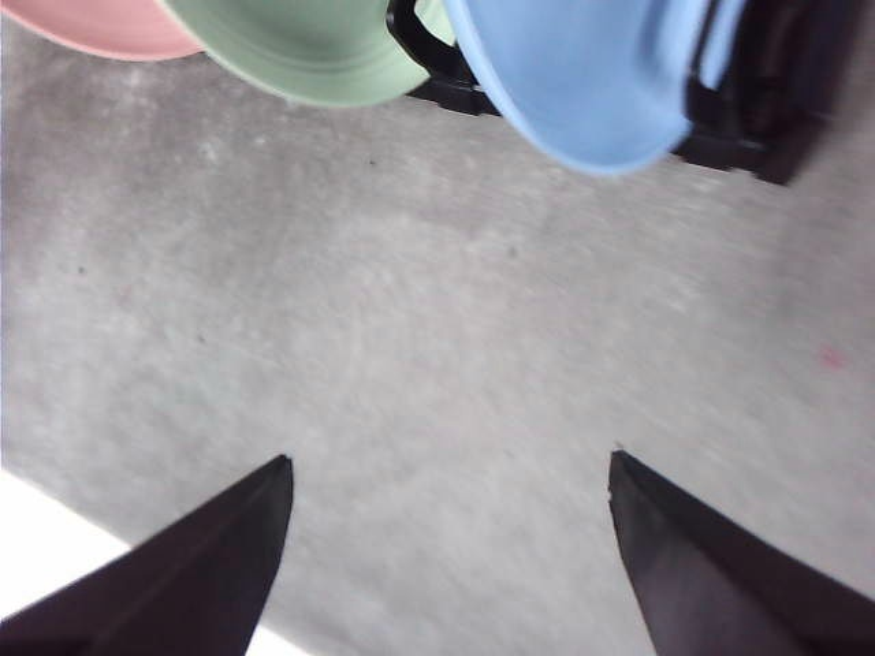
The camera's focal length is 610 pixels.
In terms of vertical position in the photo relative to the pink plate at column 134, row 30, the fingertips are further down.
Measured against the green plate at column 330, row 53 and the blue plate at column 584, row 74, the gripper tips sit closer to the blue plate.
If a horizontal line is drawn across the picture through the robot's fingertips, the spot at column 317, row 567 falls below it.
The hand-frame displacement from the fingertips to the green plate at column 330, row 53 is 0.059 m to the left, 0.087 m up and 0.229 m forward.
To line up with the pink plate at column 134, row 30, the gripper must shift left.
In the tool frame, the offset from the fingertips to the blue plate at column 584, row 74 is 0.058 m to the right, 0.077 m up and 0.183 m forward.
